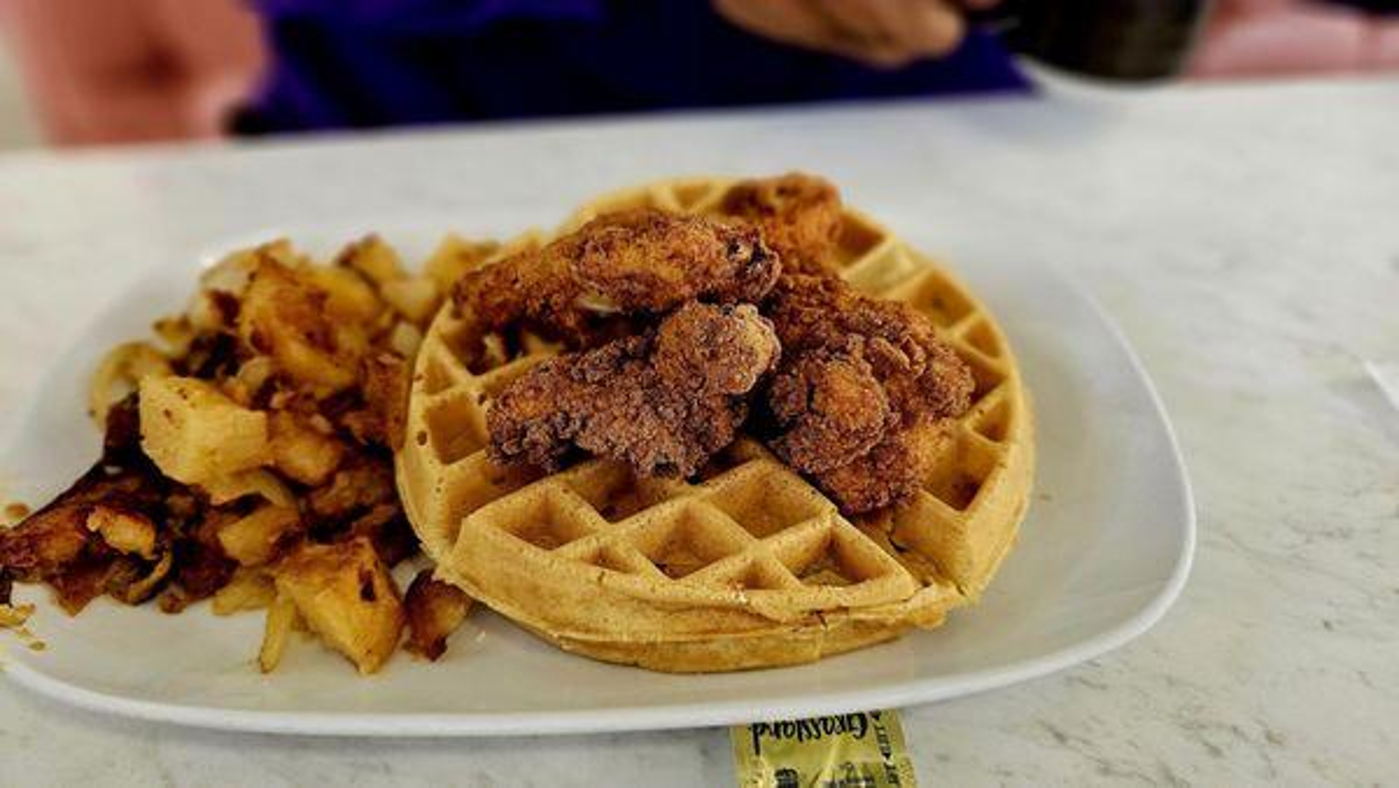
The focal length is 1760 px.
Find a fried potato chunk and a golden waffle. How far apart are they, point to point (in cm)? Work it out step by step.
Fried potato chunk: pixel (346, 600), depth ≈ 48.3 cm
Golden waffle: pixel (719, 521), depth ≈ 48.4 cm
Offset across the image ≈ 10.5 cm
Depth offset = 48.4 − 48.3 = 0.1 cm
Distance = √(offset across the image² + depth offset²) = √(10.5² + 0.1²) = 10.5 cm
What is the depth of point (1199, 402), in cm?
61.4
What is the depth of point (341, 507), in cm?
52.8
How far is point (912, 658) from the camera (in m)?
0.48
